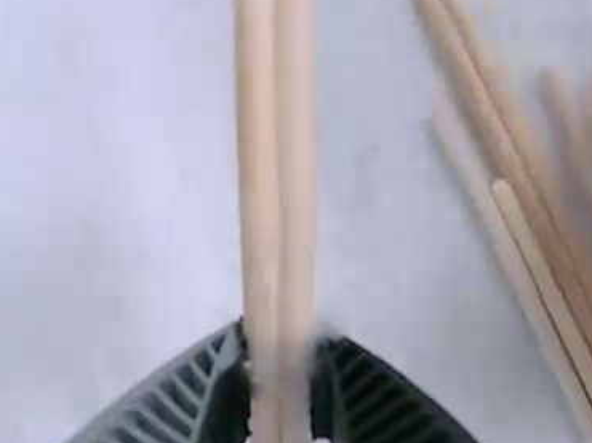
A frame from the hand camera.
the spot at pixel [40, 341] range from camera: 216 mm
estimated depth of the spot at pixel [189, 408]: 106 mm
distance camera to the spot at pixel [415, 93]: 197 mm
the spot at pixel [568, 352] range from camera: 194 mm
the spot at pixel [104, 320] observed depth: 213 mm
